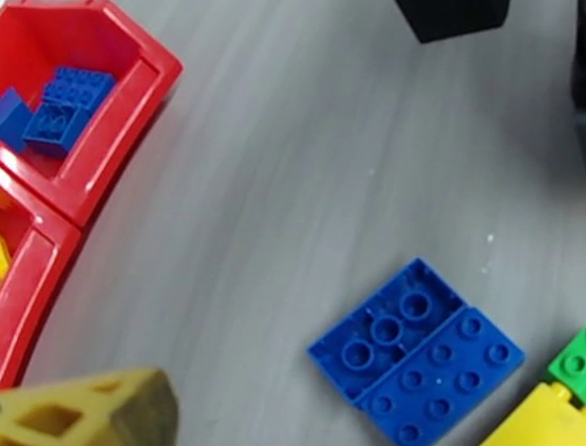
Depth estimate for the point at (557, 212), please. I need it in millimetres. Answer: 242 mm
What's the range from the camera to the point at (47, 342) (millimetres)? Answer: 299 mm
Farther one, the point at (451, 283) or the point at (538, 397)? Answer: The point at (451, 283)
Along the viewing direction, how far away is the point at (29, 244) (millimetres)? Answer: 279 mm
How far back from the lens is the point at (90, 165) (millimetres)? Answer: 298 mm
How far from the camera would you say the point at (368, 123) is (millimetres)? Answer: 299 mm
